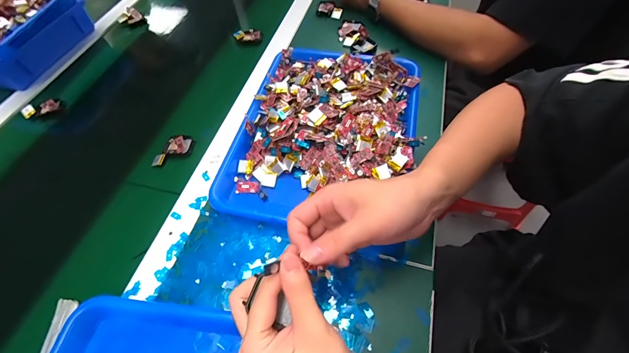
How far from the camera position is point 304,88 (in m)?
0.466

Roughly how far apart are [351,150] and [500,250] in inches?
12.11

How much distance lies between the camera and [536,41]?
0.449m

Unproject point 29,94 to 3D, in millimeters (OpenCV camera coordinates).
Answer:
(-545, -157, 566)

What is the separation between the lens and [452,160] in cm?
28.4

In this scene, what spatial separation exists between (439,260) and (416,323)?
0.717ft

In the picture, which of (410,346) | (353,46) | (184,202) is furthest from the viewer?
(353,46)

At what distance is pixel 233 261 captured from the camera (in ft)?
1.167

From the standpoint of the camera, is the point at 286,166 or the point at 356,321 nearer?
the point at 356,321

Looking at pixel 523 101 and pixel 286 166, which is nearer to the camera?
pixel 523 101

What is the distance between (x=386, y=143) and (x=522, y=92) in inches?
6.10

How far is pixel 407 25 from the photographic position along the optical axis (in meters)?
0.542

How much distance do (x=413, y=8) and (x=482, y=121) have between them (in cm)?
32.2

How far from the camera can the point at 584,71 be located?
0.290 metres

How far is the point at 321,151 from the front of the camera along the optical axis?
39.7 cm

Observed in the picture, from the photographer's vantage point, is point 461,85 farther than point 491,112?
Yes

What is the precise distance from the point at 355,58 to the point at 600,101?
32.4 cm

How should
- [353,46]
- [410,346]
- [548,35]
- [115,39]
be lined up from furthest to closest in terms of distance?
[115,39] > [353,46] > [548,35] > [410,346]

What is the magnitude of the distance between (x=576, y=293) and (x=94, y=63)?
0.957 metres

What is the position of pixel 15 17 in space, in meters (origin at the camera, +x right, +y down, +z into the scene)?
(-0.512, -0.274, 0.507)

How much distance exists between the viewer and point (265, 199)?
0.394 m

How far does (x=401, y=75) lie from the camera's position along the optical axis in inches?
18.73

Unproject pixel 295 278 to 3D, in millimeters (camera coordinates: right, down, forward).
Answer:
(-14, 77, 222)
